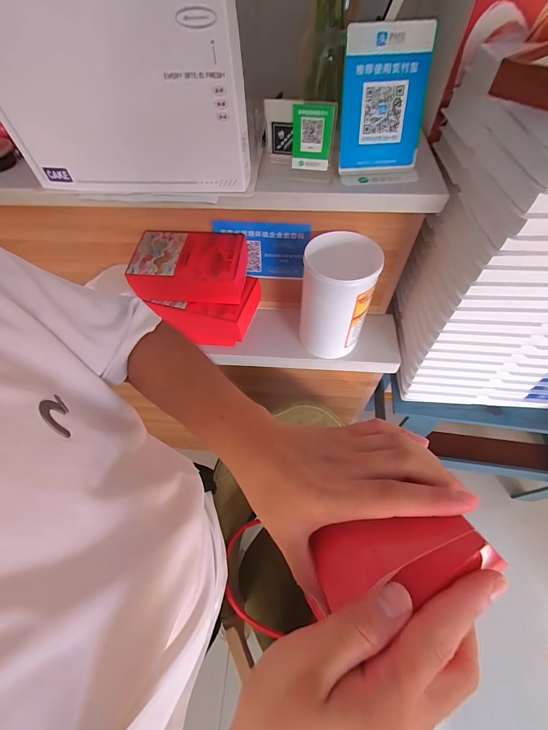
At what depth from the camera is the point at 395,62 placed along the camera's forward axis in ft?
1.268

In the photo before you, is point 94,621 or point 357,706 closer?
point 357,706

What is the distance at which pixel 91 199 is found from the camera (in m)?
0.458

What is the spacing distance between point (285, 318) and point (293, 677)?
65.5cm

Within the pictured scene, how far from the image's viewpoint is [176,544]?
10.75 inches

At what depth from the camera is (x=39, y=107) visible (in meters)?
0.380

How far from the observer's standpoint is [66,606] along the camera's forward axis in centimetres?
16.5

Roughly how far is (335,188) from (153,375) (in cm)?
37.2

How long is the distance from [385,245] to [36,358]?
0.546 metres

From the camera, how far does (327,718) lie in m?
0.126

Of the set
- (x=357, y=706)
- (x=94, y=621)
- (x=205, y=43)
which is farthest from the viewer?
(x=205, y=43)

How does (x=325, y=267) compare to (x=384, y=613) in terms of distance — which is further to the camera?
(x=325, y=267)

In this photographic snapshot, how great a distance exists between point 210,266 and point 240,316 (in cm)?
9.8

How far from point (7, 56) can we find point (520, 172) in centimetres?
59.8

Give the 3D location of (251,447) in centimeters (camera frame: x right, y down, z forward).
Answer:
(-1.6, 5.9, 21.8)

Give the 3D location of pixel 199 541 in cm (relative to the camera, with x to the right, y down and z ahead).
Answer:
(-7.7, 18.3, 31.3)

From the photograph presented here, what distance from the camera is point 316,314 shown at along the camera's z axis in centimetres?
55.3

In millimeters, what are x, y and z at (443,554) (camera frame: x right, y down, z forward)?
(87, 97, 154)

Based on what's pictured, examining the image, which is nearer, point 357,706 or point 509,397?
point 357,706

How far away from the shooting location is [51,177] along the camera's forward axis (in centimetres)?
43.7

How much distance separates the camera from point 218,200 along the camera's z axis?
45.0 cm

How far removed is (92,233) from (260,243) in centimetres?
32.0

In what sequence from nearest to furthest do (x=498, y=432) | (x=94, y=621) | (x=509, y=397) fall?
(x=94, y=621), (x=509, y=397), (x=498, y=432)
